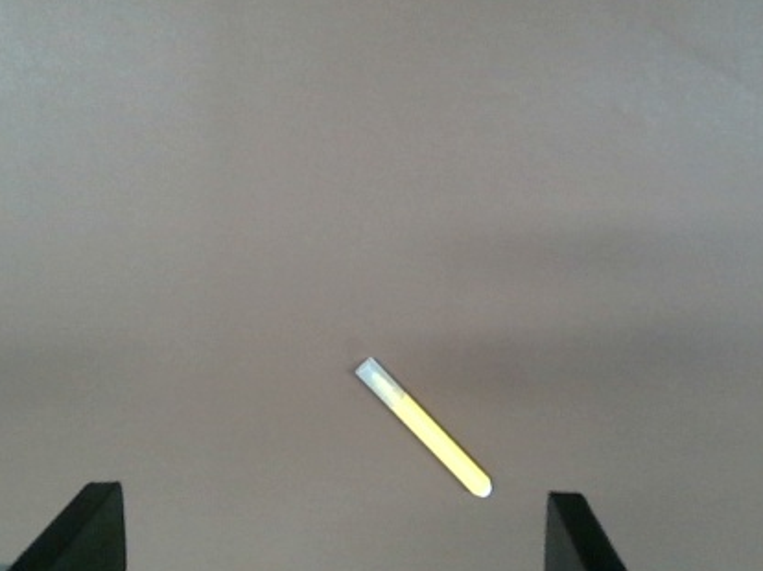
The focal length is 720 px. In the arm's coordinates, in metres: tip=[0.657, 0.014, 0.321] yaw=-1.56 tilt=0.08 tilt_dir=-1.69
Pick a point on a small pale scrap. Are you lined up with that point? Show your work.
Small pale scrap: pixel (371, 372)
Where the gripper would land: (326, 271)
Offset right in the image ≈ 0.029 m
Offset up in the image ≈ -0.071 m
Image right, in the arm's axes = (cos(yaw), sin(yaw)) = (cos(-1.56), sin(-1.56)) = (0.011, -1.000)
Image up, in the arm's axes = (-sin(yaw), cos(yaw)) = (1.000, 0.011)
Move = offset right × image right + offset up × image up = 0.029 × (0.011, -1.000) + (-0.071) × (1.000, 0.011) = (-0.071, -0.030) m
New position = tip + move = (0.657, 0.014) + (-0.071, -0.030) = (0.586, -0.016) m
Length of the move = √((-0.071)² + (-0.030)²) = 0.077 m
Lined up (within 0.02 m)? 0.077 ≥ 0.02, so no
